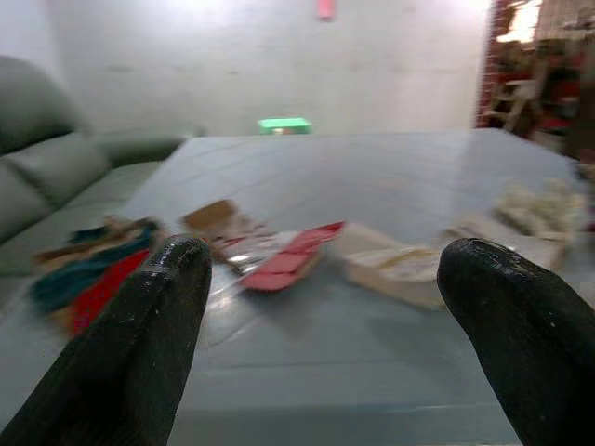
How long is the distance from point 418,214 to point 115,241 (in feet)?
1.147

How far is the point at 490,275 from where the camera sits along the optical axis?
0.265ft

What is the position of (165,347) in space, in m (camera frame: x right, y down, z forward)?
(-0.025, 0.023, 0.071)

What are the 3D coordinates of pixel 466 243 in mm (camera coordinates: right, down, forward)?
(41, 5, 94)

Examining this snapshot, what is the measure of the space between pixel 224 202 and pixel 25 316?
224 millimetres

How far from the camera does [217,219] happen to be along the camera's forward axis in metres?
0.432

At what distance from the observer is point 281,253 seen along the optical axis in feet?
1.231

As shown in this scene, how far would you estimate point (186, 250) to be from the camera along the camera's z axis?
89 mm

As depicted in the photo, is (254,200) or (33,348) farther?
(254,200)

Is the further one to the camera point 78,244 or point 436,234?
point 436,234

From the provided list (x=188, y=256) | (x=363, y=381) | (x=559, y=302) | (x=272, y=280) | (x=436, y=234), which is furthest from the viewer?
(x=436, y=234)

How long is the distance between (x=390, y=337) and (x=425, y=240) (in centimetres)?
16.7

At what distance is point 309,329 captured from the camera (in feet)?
0.950

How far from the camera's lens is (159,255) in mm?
84

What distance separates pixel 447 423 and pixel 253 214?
1.100ft

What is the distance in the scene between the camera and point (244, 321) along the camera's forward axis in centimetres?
29.7

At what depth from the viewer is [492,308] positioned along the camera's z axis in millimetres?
79

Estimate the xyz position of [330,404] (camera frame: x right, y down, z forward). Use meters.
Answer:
(0.018, 0.109, 0.228)

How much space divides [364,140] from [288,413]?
752 millimetres

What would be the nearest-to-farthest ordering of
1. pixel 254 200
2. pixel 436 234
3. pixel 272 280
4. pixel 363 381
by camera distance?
pixel 363 381
pixel 272 280
pixel 436 234
pixel 254 200

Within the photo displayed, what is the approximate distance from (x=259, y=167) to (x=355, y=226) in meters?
0.424

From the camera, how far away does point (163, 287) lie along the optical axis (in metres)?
0.071
